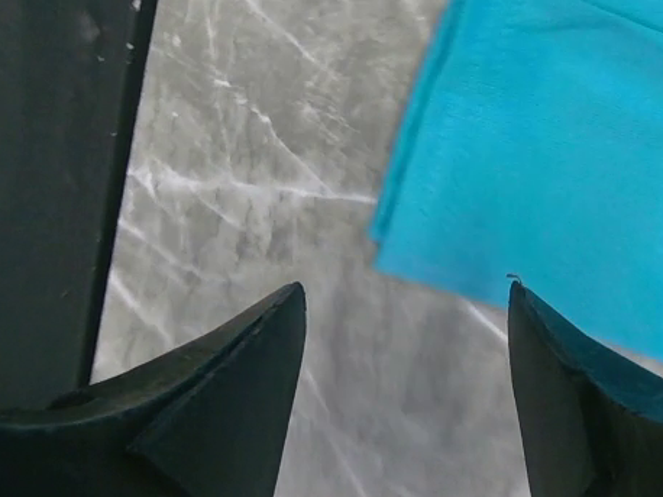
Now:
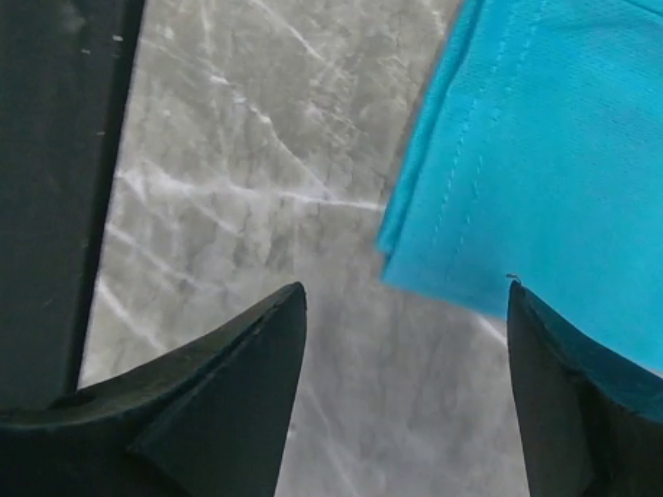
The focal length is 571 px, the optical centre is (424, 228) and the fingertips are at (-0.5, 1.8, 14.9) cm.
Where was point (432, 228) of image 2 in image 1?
[421, 218]
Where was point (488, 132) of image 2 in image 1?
[471, 127]
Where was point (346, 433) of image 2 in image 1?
[344, 418]
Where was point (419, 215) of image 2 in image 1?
[409, 206]
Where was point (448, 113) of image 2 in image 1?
[433, 110]
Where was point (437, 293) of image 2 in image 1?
[428, 281]
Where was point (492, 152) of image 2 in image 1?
[476, 146]
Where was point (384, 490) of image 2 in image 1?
[381, 474]
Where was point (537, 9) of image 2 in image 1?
[511, 13]
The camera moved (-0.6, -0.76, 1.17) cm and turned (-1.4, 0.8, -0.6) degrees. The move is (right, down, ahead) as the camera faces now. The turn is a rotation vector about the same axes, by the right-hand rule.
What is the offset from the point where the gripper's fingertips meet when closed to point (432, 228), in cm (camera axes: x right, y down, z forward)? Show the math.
Match in image 1: (421, 218)
Lens distortion: small
With the camera's turn undone = (421, 218) rotated by (1.4, -0.8, 0.6) degrees = (413, 204)
Parallax in y = 204 - 228 = -24 px
Pixels from centre = 204 - 228 = -24 px
Depth = (focal length * move down - pixels from centre * move ahead) / parallax = (571 * (-0.76) - (-24) * 1.17) / (-24) = (-433.96 - (-28.08)) / (-24) = -405.88 / (-24) = 16.9 cm
Right of the camera = (x - centre x) * depth / focal length = (432 - 424) * 16.9 / 571 = 0.2 cm
Down from the camera = (y - centre y) * depth / focal length = (228 - 228) * 16.9 / 571 = 0.0 cm
Offset = (right, down, depth) - fingertips = (0.2, 0.0, 16.9) - (-0.5, 1.8, 14.9) = (0.7, -1.8, 2.0) cm
Would the fingertips close on that exact spot? no
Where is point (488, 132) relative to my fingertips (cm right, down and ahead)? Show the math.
Match in image 1: (471, 127)
Lens distortion: small
With the camera's turn undone = (471, 127) rotated by (1.4, -0.8, 0.6) degrees = (464, 113)
Parallax in x = 464 - 488 = -24 px
Pixels from centre = 464 - 424 = 40 px
Depth = (focal length * move right - pixels from centre * move ahead) / parallax = (571 * (-0.6) - 40 * 1.17) / (-24) = (-342.6 - 46.8) / (-24) = -389.4 / (-24) = 16.2 cm
Right of the camera = (x - centre x) * depth / focal length = (488 - 424) * 16.2 / 571 = 1.8 cm
Down from the camera = (y - centre y) * depth / focal length = (132 - 228) * 16.2 / 571 = -2.7 cm
Offset = (right, down, depth) - fingertips = (1.8, -2.7, 16.2) - (-0.5, 1.8, 14.9) = (2.3, -4.5, 1.3) cm
Would the fingertips close on that exact spot? no
